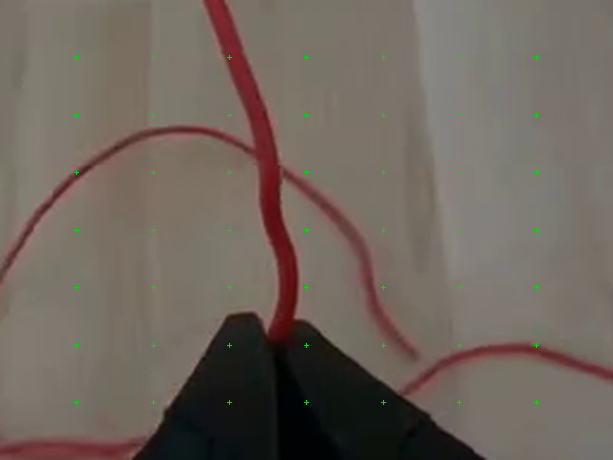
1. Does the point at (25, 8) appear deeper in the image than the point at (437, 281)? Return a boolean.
True
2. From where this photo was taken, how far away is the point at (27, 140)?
244 millimeters.
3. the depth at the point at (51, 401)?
218 millimeters.
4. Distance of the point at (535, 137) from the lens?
237 millimeters.
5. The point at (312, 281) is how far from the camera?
226 millimeters.
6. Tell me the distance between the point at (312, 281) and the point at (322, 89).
62 millimeters.
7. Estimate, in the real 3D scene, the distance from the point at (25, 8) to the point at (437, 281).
166 millimeters.
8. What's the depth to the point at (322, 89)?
245 millimeters.
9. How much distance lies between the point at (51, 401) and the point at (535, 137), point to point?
161 millimeters.
